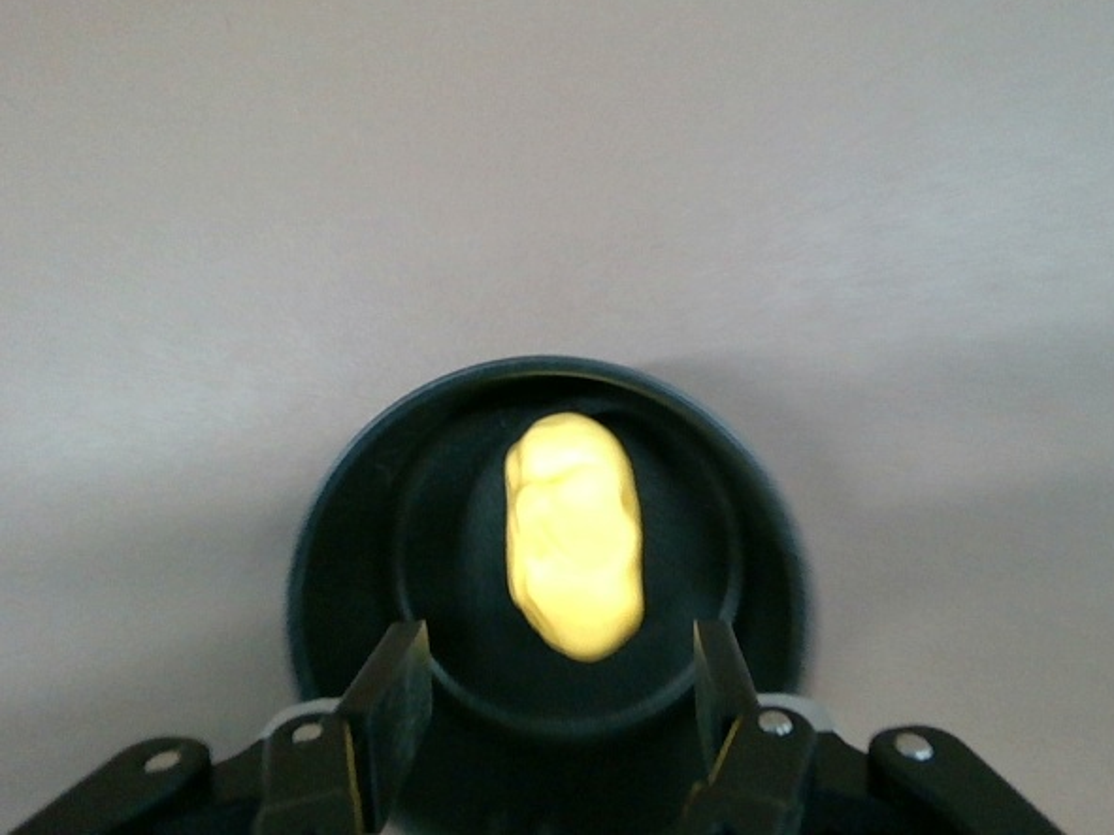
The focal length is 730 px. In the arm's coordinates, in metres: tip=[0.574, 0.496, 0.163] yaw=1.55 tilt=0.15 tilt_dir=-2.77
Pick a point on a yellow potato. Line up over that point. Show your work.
Yellow potato: at (572, 485)
Spot straight below the gripper: (591, 553)
Gap right in the picture ≈ -0.007 m
Gap up in the picture ≈ 0.025 m
Picture right, in the arm's axes = (cos(yaw), sin(yaw)) = (cos(1.55), sin(1.55)) = (0.021, 1.000)
Picture up, in the arm's axes = (-sin(yaw), cos(yaw)) = (-1.000, 0.021)
Move = gap right × picture right + gap up × picture up = -0.007 × (0.021, 1.000) + 0.025 × (-1.000, 0.021) = (-0.025, -0.006) m
New position = tip + move = (0.574, 0.496) + (-0.025, -0.006) = (0.549, 0.490) m
Length of the move = √((-0.025)² + (-0.006)²) = 0.026 m
Lined up before moving (within 0.02 m)? 0.026 ≥ 0.02, so no
